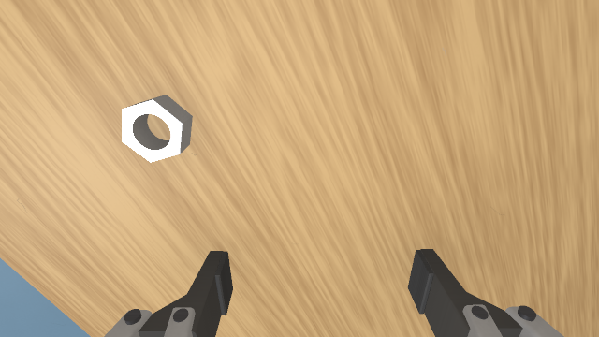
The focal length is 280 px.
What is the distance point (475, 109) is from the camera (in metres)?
0.102

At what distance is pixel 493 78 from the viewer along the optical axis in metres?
0.097

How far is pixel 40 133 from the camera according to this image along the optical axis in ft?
0.340

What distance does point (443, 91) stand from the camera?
9.9 centimetres

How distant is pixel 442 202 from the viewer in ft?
0.385

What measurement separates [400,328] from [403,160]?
9.6 centimetres

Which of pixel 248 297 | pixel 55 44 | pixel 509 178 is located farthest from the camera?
pixel 248 297

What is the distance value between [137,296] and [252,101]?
0.113m

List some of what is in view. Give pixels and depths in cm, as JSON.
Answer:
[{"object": "nut", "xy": [143, 135], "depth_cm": 9.9}]

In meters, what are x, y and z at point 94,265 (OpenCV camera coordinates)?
(-0.094, 0.044, 0.129)

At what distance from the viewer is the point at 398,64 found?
95mm

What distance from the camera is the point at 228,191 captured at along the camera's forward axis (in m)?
0.114

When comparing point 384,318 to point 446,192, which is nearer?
point 446,192

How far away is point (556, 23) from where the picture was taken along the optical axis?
0.090m

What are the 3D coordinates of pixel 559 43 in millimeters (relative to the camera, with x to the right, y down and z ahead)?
(86, -41, 93)

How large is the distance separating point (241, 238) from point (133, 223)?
1.80 inches

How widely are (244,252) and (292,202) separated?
0.111ft

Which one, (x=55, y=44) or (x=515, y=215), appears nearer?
(x=55, y=44)
